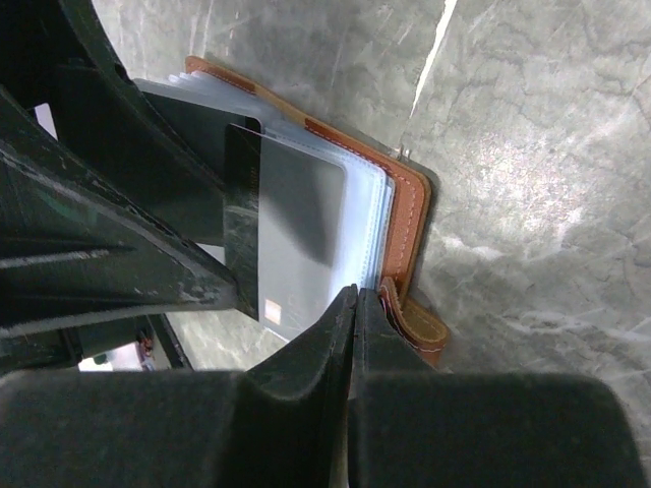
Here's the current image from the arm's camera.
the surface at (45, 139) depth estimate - 126 millimetres
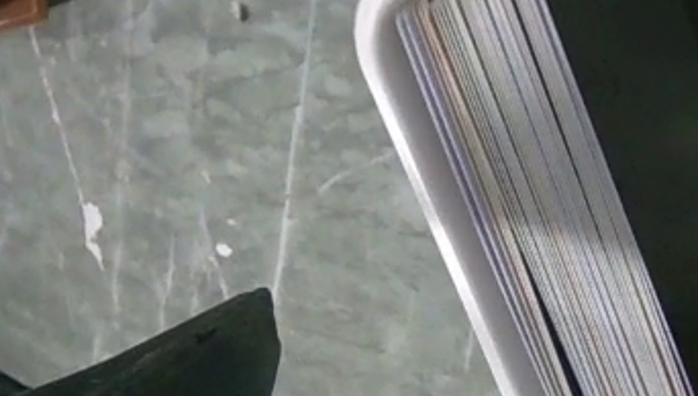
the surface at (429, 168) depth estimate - 164 millimetres
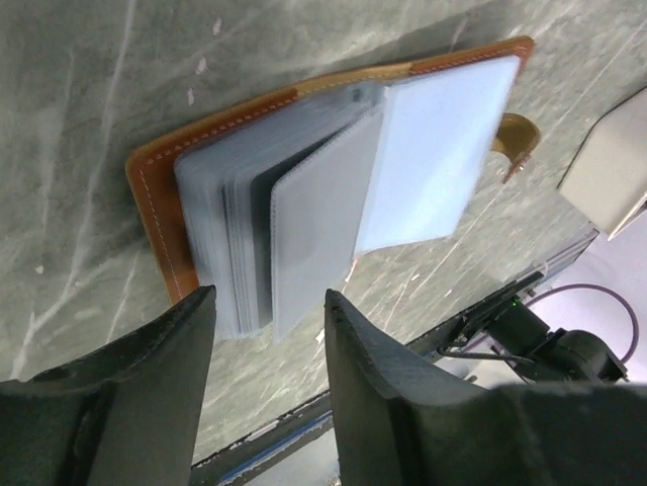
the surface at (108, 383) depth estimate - 67 millimetres
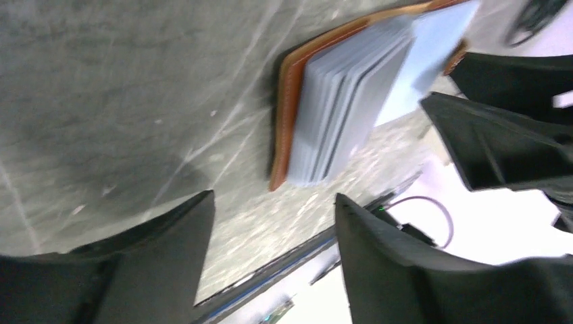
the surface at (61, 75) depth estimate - 74 millimetres
